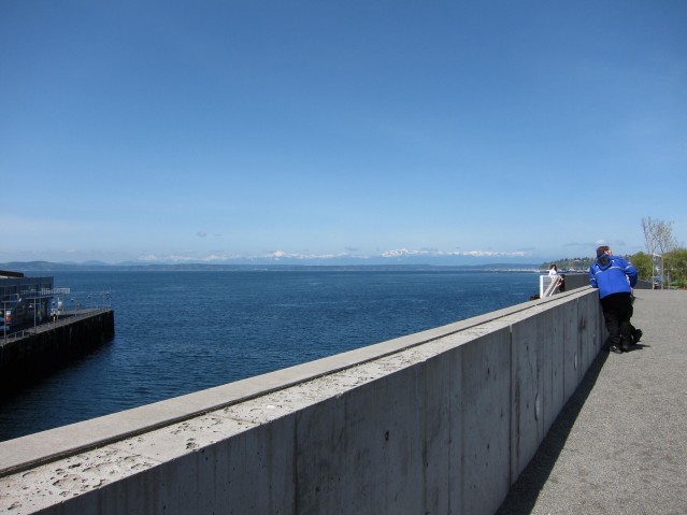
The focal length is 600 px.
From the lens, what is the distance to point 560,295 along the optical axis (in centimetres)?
1097

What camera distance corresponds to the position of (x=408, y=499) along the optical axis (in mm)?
3313

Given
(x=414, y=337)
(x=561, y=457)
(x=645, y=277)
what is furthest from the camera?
(x=645, y=277)

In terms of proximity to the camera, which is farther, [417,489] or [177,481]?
[417,489]

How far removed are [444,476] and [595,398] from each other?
5094 mm

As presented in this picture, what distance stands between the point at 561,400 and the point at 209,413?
610 centimetres

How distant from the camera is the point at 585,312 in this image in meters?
9.88

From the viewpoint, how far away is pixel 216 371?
2905 centimetres

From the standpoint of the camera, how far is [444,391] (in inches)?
150

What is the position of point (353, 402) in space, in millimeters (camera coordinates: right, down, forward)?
(45, 678, 2816)

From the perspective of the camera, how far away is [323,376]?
327cm

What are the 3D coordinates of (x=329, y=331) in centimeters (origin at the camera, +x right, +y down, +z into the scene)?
(-99, 529, 4293)

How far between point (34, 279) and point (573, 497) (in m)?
45.8

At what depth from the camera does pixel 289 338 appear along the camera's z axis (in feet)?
131

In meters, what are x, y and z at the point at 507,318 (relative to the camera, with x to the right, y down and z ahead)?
(1.66, 0.62, 6.09)

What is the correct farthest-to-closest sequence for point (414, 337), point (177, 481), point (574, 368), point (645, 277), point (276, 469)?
1. point (645, 277)
2. point (574, 368)
3. point (414, 337)
4. point (276, 469)
5. point (177, 481)

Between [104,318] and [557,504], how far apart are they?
47.9 metres

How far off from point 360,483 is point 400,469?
447 millimetres

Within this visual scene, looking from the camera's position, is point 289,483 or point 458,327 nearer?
point 289,483

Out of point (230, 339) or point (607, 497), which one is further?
point (230, 339)

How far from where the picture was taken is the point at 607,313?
37.5ft

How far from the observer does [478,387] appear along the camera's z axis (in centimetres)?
440

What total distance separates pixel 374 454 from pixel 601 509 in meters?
2.67
